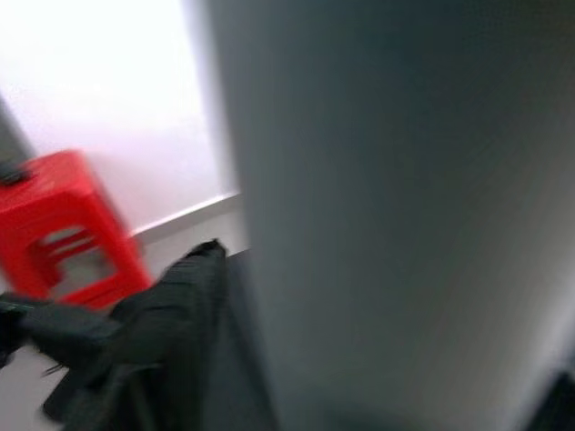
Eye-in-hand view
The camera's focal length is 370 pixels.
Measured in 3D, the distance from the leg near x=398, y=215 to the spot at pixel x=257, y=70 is 0.028 metres.
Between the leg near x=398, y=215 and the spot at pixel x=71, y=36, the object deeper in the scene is the spot at pixel x=71, y=36.
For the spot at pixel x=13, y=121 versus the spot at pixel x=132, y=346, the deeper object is the spot at pixel x=13, y=121.
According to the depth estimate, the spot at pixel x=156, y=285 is 0.079 metres from the camera.
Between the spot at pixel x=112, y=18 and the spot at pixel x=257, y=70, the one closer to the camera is the spot at pixel x=257, y=70.
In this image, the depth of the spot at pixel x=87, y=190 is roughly 0.822 metres.
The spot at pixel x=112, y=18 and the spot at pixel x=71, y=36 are 0.104 metres apart.
